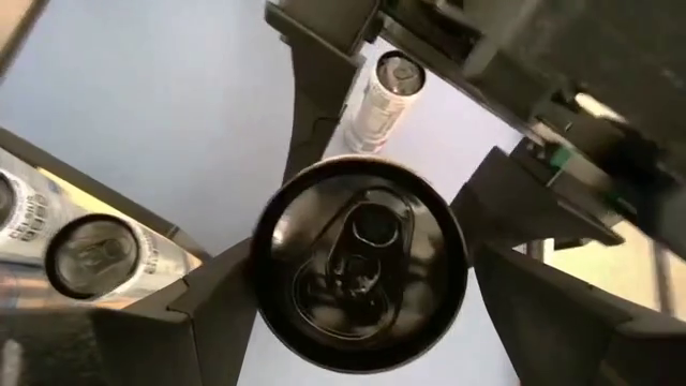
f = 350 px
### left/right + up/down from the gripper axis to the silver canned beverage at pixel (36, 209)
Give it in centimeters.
Left 21.6 centimeters and down 3.4 centimeters

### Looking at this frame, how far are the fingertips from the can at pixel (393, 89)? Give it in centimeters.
28.0 centimeters

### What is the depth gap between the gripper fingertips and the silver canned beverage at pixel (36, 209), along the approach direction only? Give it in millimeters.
111 millimeters

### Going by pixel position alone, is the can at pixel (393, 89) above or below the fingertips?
Above

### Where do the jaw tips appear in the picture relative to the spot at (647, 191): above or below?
Below

